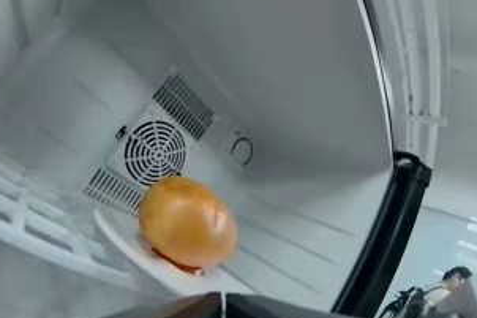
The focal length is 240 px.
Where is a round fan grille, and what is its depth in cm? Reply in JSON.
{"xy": [155, 147], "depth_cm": 28.3}
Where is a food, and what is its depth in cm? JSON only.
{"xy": [187, 223], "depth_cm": 15.2}
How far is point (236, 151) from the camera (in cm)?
37.5
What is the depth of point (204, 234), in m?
0.154
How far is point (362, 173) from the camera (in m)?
0.301
